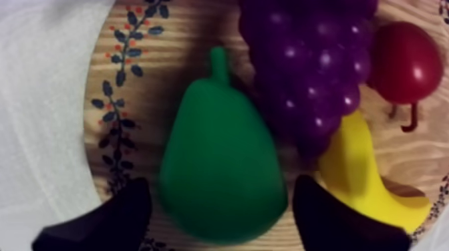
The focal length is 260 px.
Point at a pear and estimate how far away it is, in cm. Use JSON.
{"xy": [220, 174], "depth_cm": 10.2}
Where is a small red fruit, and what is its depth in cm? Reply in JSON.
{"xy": [404, 63], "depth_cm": 10.6}
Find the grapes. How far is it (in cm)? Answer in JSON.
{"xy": [308, 59], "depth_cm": 9.5}
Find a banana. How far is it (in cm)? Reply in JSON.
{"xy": [361, 181], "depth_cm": 12.7}
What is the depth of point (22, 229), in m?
0.155
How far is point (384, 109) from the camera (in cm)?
15.0
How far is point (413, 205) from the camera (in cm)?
14.9
